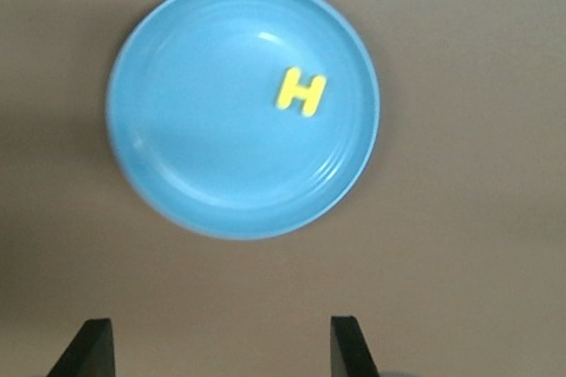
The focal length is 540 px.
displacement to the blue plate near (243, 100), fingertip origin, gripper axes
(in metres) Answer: 0.003 meters right, 0.061 meters up, 0.253 meters forward
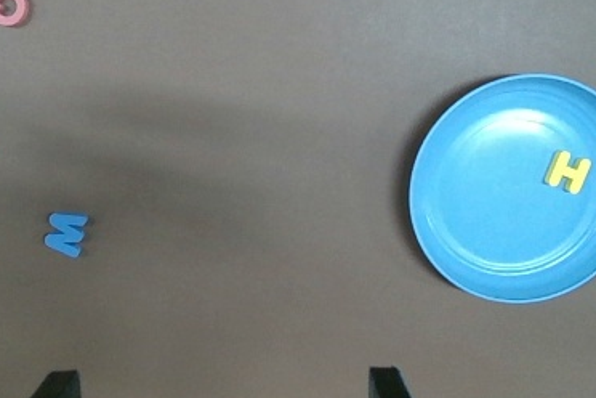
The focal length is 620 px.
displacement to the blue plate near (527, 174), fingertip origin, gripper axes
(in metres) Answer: 0.241 meters right, 0.005 meters up, 0.373 meters forward
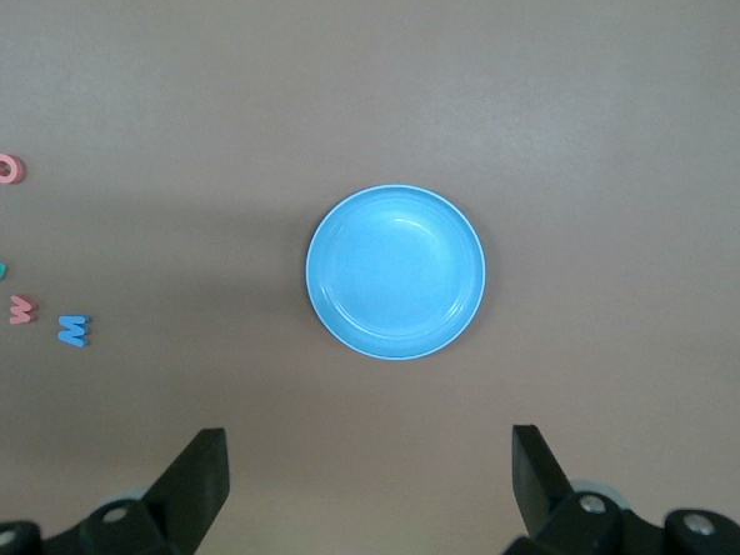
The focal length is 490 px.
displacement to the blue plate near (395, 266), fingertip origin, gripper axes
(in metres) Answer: 0.007 meters right, 0.003 meters up, 0.390 meters forward
